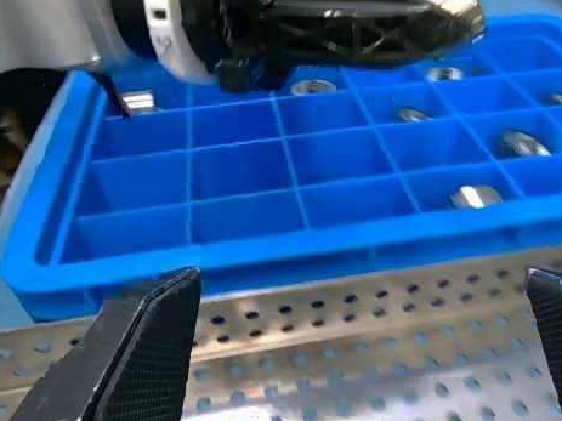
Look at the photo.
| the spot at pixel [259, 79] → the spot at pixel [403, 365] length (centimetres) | 13.8 |
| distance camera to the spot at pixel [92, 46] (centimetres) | 20.0 |
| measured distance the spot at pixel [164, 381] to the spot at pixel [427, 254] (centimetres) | 14.8 |
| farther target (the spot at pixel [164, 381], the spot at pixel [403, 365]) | spot at pixel [403, 365] |
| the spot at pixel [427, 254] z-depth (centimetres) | 20.1 |
